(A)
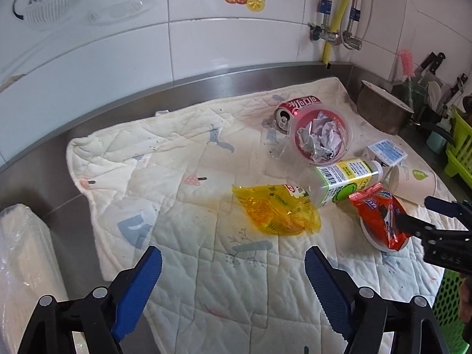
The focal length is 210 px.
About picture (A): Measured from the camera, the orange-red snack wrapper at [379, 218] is 9.1 in away.
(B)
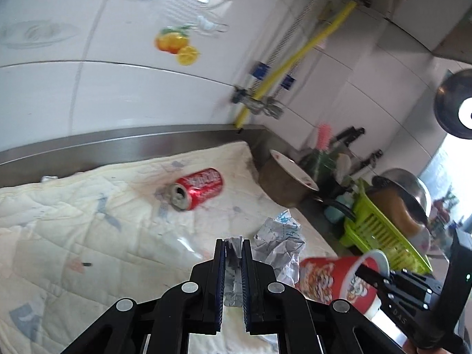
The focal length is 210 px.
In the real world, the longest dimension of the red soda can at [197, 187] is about 4.6 in.
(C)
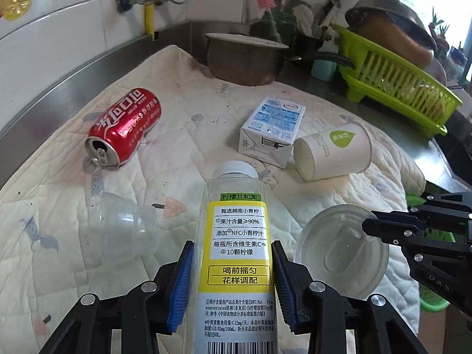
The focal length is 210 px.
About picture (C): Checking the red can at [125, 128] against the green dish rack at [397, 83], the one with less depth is the red can.
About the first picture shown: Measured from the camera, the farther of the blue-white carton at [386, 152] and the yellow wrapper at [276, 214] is the blue-white carton.
